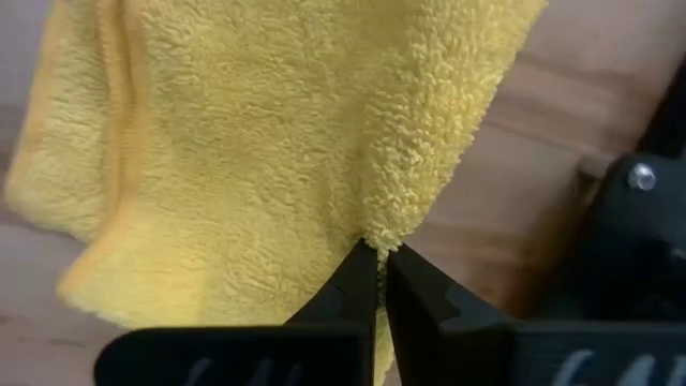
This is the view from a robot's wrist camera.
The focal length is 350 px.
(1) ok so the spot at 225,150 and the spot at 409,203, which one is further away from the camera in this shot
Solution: spot at 225,150
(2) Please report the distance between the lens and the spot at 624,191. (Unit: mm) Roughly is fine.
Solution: 142
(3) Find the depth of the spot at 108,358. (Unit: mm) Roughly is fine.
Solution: 35
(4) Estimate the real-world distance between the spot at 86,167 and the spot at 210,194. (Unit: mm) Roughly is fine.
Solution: 51
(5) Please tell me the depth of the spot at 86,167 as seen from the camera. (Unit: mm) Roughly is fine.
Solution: 141
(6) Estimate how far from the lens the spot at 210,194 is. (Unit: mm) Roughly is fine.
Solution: 146
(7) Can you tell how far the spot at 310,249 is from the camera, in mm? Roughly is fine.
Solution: 139
